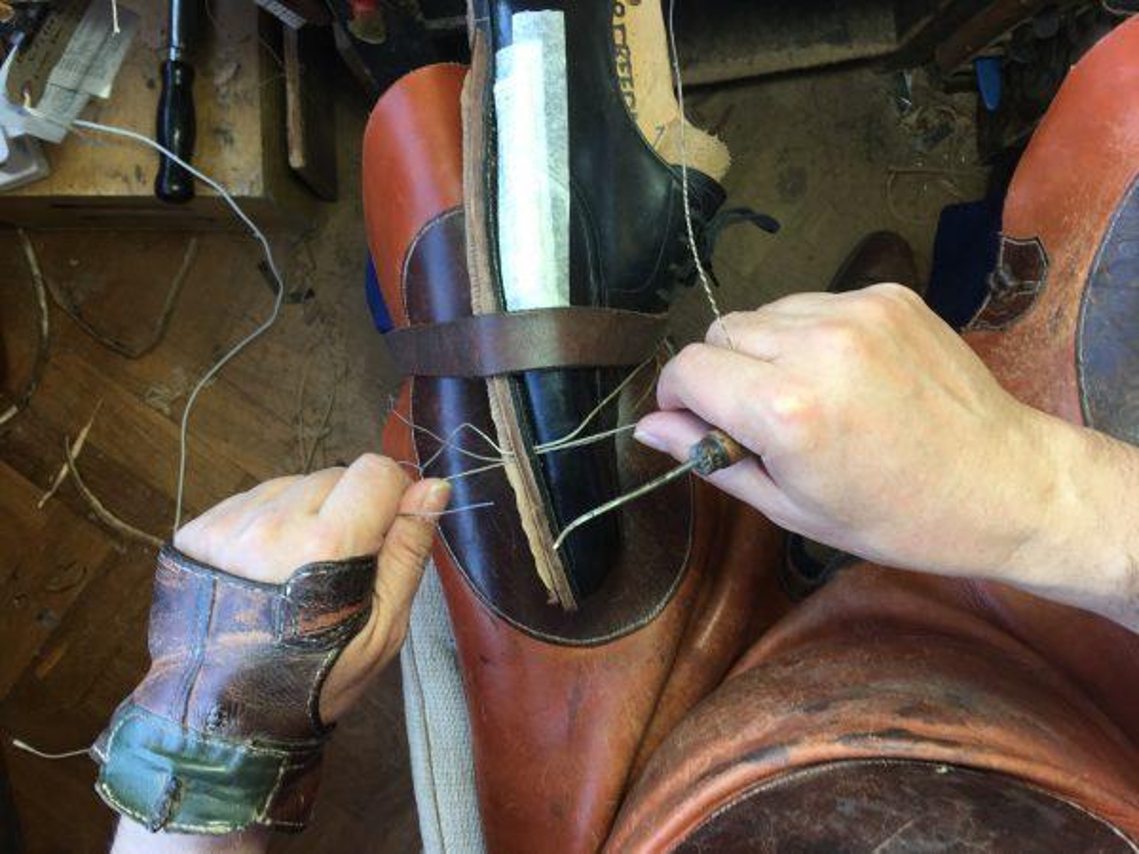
- Let's figure out how wide the leather strap seen at (x=528, y=340) is.
- 0.02 m
- How far away from the viewer does the leather strap seen at (x=528, y=340) sit?
A. 0.37 m B. 0.11 m C. 0.20 m
- A
